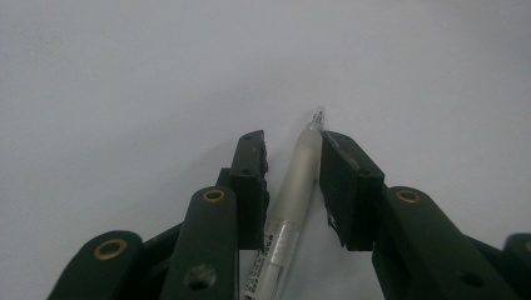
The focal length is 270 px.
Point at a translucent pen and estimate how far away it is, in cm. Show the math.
Position in the image: (286, 216)
Opposite edges: (275, 201), (306, 211)
Span in the image = √((306 - 275)² + (211 - 201)²) = 33 px
Actual span ≈ 1.2 cm
Distance from the camera = focal length × actual span / span in the image = 270 × 1.2 / 33 = 9.8 cm
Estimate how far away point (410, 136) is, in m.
0.122
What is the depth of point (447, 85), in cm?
13.7
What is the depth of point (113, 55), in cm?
14.5
